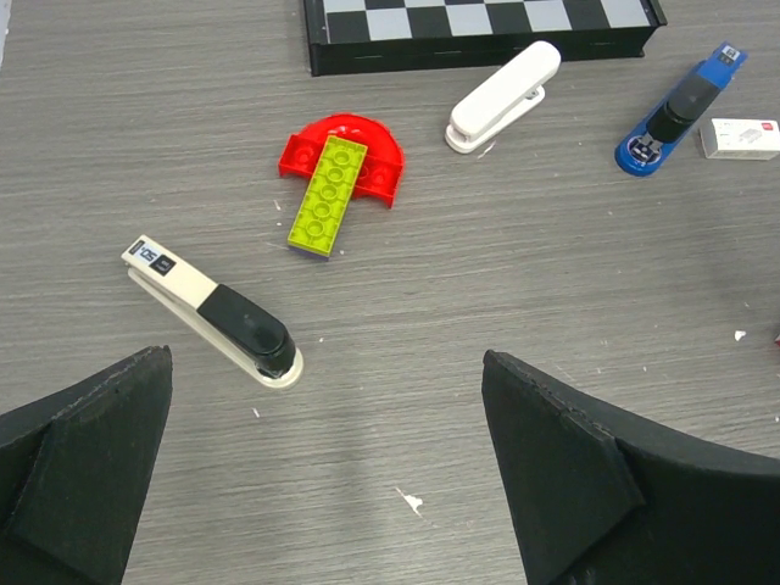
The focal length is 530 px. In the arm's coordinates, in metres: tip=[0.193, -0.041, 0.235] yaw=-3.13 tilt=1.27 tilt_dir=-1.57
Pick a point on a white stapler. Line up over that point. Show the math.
White stapler: at (508, 94)
Where the gripper would land: (322, 452)
Offset right in the image ≈ 0.144 m
Offset up in the image ≈ 0.264 m
Image right, in the arm's axes = (cos(yaw), sin(yaw)) = (cos(-3.13), sin(-3.13)) = (-1.000, -0.012)
Image up, in the arm's axes = (-sin(yaw), cos(yaw)) = (0.012, -1.000)
Move = offset right × image right + offset up × image up = 0.144 × (-1.000, -0.012) + 0.264 × (0.012, -1.000) = (-0.141, -0.266) m
Goal = tip + move = (0.193, -0.041) + (-0.141, -0.266) = (0.052, -0.307) m
Distance to move = √((-0.141)² + (-0.266)²) = 0.301 m
Already lined up (within 0.02 m)? 0.301 ≥ 0.02, so no
